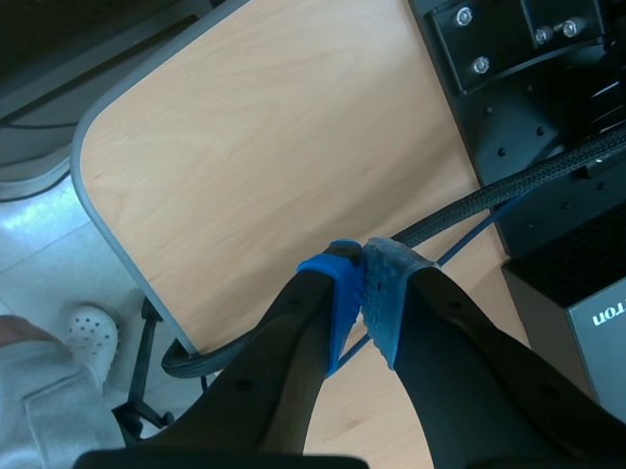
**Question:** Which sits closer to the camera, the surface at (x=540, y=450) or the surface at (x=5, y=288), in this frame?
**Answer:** the surface at (x=540, y=450)

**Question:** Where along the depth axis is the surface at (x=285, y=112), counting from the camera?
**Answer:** 10.9 inches

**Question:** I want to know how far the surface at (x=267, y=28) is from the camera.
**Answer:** 10.3 inches

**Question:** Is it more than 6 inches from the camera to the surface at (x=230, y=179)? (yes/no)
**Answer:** yes

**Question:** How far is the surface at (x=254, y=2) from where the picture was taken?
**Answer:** 10.2 inches

